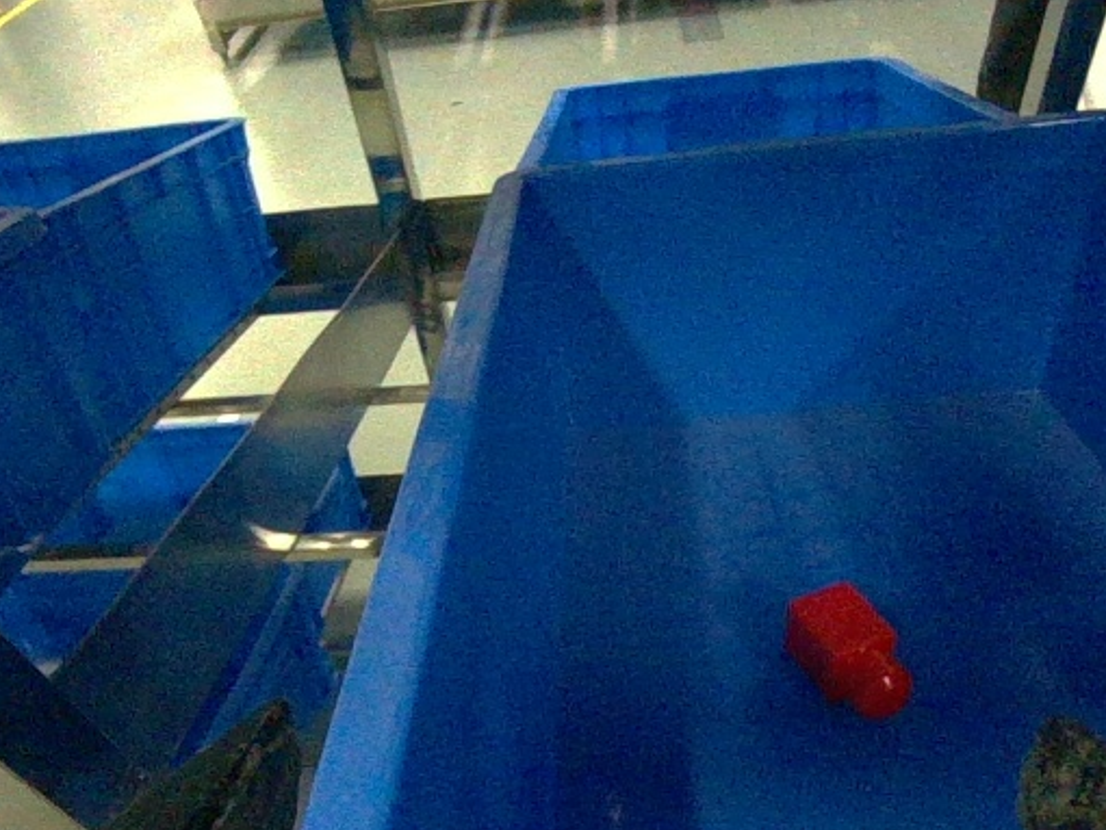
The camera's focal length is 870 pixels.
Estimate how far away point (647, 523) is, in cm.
50.4
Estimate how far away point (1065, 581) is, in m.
0.43
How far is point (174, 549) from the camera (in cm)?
46.0
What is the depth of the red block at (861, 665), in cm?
36.1
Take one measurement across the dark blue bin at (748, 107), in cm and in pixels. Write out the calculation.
Physical size ≈ 34.6 cm
Edge pixels: (537, 130), (951, 86)
Size in pixels = √((951 − 537)² + (130 − 86)²) = 416 px
